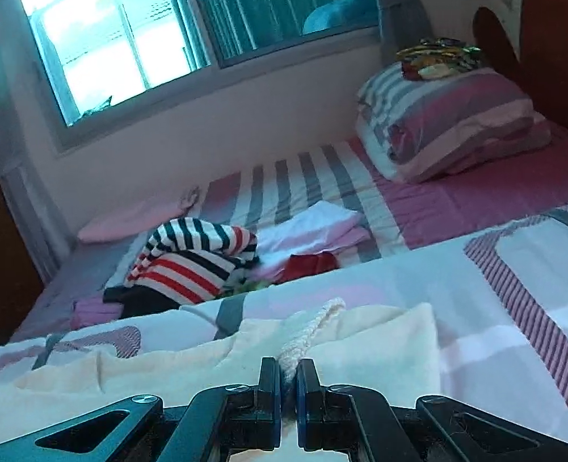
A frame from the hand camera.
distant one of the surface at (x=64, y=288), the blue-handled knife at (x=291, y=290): can't see any blue-handled knife
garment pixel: (x=186, y=374)
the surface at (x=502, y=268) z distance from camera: 31 centimetres
